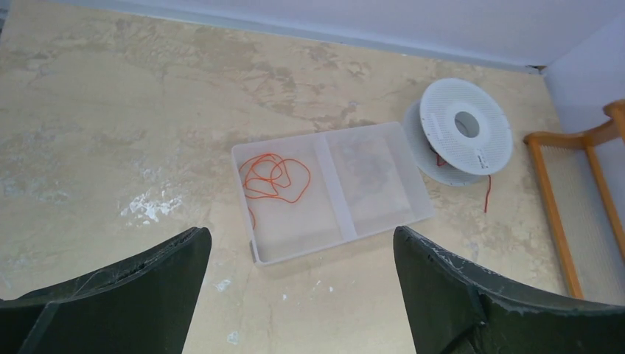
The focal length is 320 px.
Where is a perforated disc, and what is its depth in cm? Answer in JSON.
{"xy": [465, 125], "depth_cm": 61.1}
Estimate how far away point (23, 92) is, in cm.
44.8
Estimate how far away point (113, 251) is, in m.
0.413
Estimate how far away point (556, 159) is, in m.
0.698
